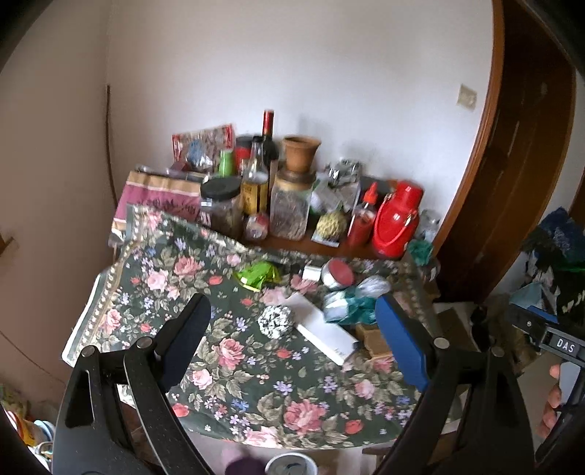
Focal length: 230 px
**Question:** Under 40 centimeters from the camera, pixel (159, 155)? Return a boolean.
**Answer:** False

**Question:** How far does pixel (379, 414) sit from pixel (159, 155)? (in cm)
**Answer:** About 102.7 centimeters

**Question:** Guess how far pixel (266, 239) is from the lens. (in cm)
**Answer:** About 55.6 centimeters

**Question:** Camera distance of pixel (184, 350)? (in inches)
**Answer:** About 3.0 inches

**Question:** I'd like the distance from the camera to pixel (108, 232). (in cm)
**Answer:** About 78.6 centimeters

